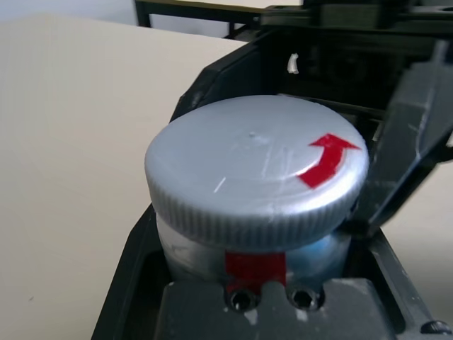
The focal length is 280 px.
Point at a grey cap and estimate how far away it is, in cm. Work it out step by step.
Location: (253, 173)
Edge pixels: (146, 173), (365, 173)
Size in the image = 365 - 146 = 219 px
Real size ~ 5.4 cm
Depth = focal length * real size / size in the image = 280 * 5.4 / 219 = 6.9 cm
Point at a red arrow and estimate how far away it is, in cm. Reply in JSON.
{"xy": [316, 175], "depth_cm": 6.4}
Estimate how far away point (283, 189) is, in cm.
6.1
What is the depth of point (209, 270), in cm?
6.9
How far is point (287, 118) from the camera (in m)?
0.08
